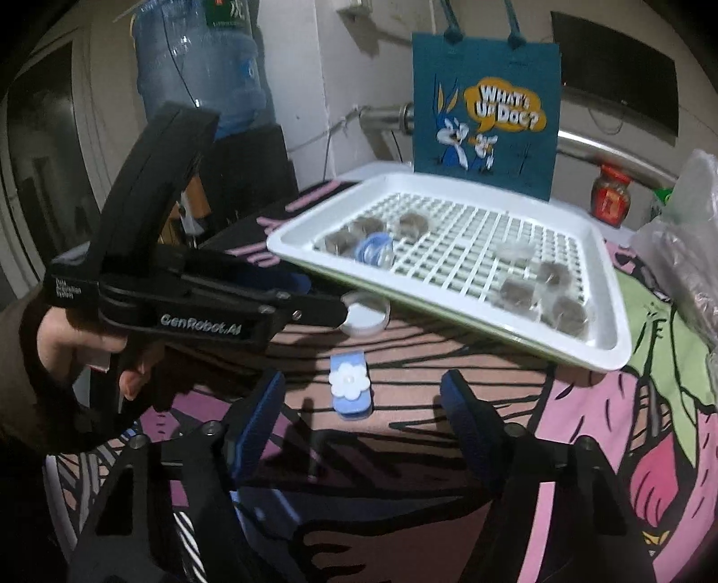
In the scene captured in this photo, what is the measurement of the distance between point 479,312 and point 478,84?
1.393 feet

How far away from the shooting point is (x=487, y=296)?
0.199 metres

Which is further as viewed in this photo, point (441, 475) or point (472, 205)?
point (472, 205)

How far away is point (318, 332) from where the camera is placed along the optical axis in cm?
20.4

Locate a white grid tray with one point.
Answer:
[610, 350]

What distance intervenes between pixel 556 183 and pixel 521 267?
504 mm

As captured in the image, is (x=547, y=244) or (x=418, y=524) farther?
(x=547, y=244)

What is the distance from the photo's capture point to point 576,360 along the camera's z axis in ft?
0.399

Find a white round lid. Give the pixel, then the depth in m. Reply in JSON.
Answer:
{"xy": [366, 314], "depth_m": 0.210}

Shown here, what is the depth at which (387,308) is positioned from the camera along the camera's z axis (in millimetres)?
205

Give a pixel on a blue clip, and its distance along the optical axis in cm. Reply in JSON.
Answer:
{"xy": [375, 247], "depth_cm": 23.1}

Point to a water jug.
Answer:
(198, 58)

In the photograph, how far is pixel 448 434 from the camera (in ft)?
0.445

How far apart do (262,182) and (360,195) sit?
0.282m

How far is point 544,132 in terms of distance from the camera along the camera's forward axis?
0.302m

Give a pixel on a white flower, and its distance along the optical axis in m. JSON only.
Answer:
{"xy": [350, 386], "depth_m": 0.141}

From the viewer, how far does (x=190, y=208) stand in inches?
16.05

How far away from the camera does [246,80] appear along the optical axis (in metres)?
0.360

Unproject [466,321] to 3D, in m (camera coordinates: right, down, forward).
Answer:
(0.064, 0.012, 0.158)

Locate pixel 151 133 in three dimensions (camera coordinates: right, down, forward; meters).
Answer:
(-0.086, -0.069, 0.073)

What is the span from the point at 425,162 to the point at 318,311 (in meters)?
0.424

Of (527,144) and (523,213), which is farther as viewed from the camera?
(527,144)
